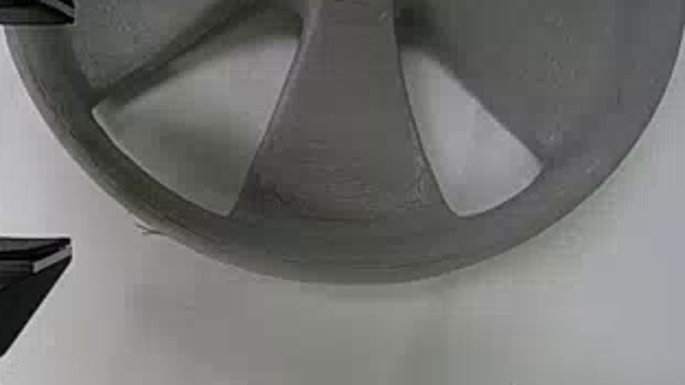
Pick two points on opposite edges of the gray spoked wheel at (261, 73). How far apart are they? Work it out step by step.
True span ≈ 25.2 cm
Opposite edges: (22, 73), (670, 73)
Span in pixels = 670 − 22 = 648 px
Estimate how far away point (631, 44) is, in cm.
19.9
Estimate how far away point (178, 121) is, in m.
0.221
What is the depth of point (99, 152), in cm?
17.6
